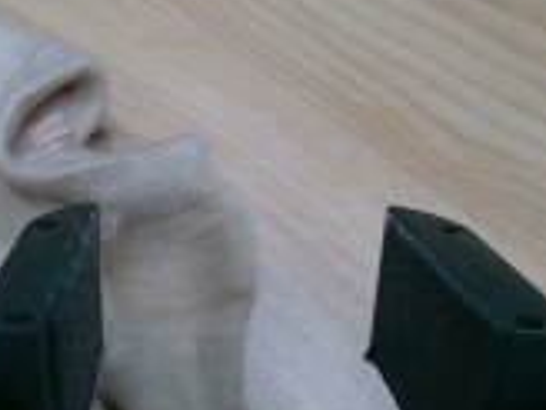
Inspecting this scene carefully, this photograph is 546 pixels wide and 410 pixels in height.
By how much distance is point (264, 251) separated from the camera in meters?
0.150

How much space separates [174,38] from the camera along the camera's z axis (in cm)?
18.6

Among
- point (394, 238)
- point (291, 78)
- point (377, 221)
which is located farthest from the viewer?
point (291, 78)

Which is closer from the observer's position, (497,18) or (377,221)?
(377,221)

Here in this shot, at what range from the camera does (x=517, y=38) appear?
0.203 m

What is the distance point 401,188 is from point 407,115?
2.3cm

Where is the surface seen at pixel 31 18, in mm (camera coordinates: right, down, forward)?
(-63, -48, 184)

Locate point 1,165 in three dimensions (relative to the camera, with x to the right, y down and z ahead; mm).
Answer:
(-44, -7, 114)

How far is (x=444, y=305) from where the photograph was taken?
3.29 inches

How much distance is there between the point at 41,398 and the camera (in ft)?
0.222

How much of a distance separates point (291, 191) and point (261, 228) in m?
0.012

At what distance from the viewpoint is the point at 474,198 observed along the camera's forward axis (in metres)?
0.166

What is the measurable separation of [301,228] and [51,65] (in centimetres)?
6.1

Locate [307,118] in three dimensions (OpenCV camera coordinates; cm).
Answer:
(0.8, -2.0, 17.4)

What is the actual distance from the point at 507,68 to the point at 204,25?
78 millimetres

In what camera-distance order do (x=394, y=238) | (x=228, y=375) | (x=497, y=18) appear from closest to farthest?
(x=394, y=238) < (x=228, y=375) < (x=497, y=18)

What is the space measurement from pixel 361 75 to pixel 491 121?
3.3 cm

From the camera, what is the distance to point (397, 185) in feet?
0.543

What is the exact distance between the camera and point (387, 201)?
0.531 feet

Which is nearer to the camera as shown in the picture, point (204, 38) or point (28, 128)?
point (28, 128)

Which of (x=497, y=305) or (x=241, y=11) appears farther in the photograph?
(x=241, y=11)

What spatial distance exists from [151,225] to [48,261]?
0.105ft

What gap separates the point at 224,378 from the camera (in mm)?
125
